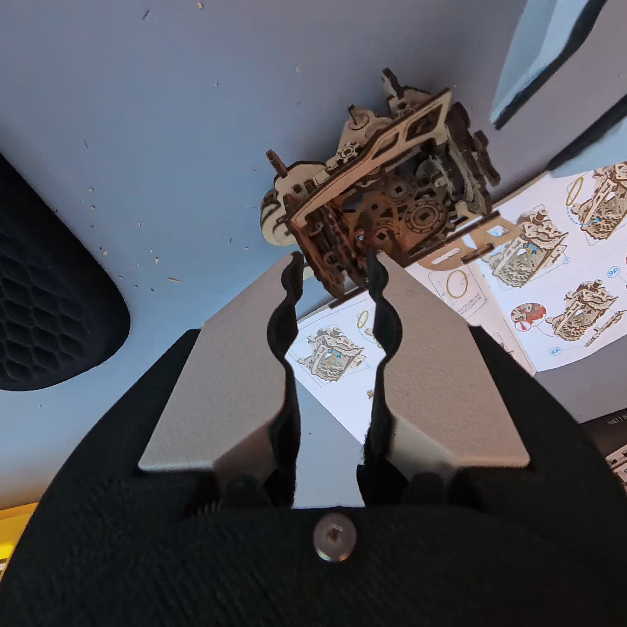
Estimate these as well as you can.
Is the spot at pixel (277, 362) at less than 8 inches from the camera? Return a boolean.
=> True
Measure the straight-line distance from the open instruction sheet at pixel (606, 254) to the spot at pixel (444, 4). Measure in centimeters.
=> 17.0
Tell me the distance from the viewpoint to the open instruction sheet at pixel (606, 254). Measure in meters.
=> 0.205
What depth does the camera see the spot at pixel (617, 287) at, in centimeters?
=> 21.6
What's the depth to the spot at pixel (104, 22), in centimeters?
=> 16.5
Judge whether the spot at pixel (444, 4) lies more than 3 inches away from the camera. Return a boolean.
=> True
